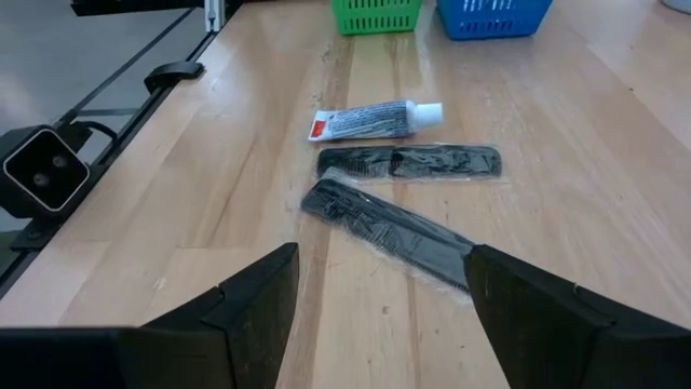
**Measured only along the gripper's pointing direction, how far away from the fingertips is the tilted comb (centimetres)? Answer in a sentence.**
The gripper's remaining advance to be level with the tilted comb is 9.1 centimeters.

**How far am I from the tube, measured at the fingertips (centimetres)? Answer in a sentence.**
Right now, the tube is 16.2 centimeters from the gripper tips.

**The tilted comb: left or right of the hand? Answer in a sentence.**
In the photo, the tilted comb is found to the right of the gripper.

